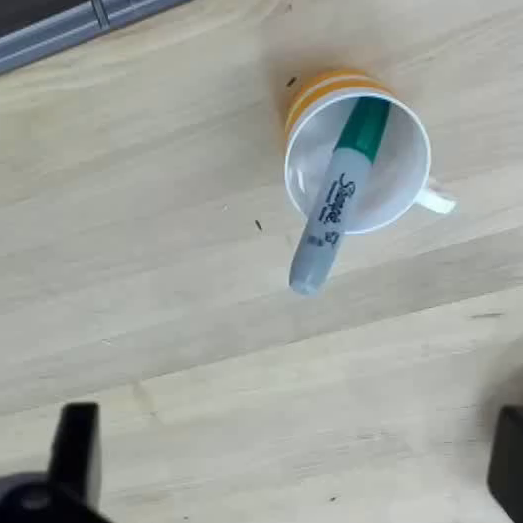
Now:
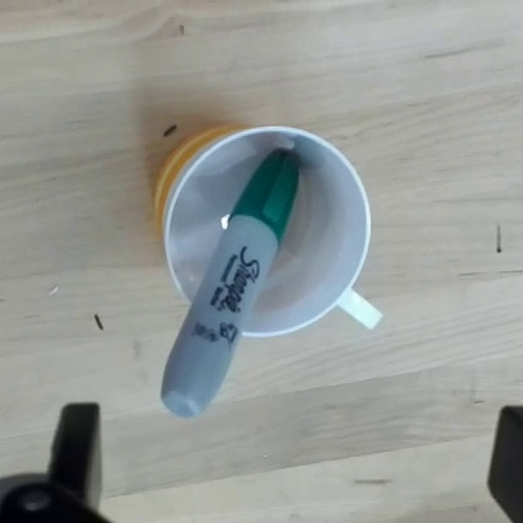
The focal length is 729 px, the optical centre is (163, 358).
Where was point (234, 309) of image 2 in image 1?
[335, 220]
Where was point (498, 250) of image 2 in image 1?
out of view
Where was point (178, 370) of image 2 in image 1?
[299, 267]
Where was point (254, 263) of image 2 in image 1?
[350, 184]
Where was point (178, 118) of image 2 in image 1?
[296, 71]
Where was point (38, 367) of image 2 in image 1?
[221, 261]
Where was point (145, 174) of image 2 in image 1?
[277, 116]
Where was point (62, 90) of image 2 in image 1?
[211, 70]
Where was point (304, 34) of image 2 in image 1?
out of view
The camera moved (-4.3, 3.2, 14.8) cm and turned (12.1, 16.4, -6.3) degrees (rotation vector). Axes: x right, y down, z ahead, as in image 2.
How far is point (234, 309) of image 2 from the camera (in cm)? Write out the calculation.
Match in image 1: (335, 220)
Lens distortion: small
With the camera's turn undone = (335, 220) rotated by (-12.1, -16.4, 6.3) degrees = (127, 385)
Parallax in x = 127 - 234 = -107 px
Pixels from centre = 127 - 163 = -36 px
Depth = (focal length · move right - pixels from centre · move ahead) / parallax = (729 · (-4.3) - (-36) · 14.8) / (-107) = (-3134.7 - (-532.8)) / (-107) = -2601.9 / (-107) = 24.3 cm
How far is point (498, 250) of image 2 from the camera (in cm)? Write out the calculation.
Match in image 1: out of view, so can't triangulate
Depth by eye ≈ 35.3 cm
